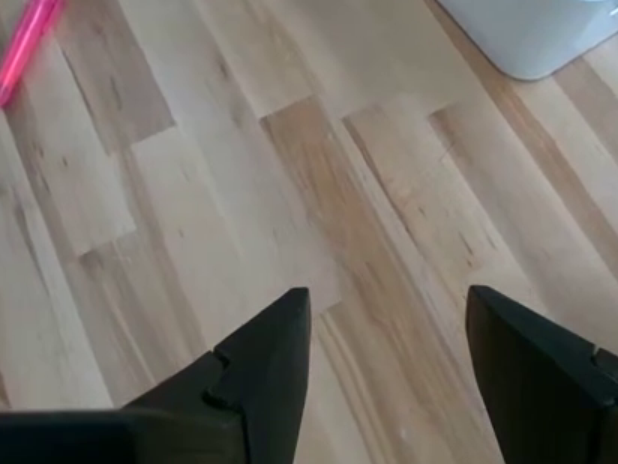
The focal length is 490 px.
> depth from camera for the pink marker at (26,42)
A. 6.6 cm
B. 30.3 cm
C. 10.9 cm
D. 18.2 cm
B
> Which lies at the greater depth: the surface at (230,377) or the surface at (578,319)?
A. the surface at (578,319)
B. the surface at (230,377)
A
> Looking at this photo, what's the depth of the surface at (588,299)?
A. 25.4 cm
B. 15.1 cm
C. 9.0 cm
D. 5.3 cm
A
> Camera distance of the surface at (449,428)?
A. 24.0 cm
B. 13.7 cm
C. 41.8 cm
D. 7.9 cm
A
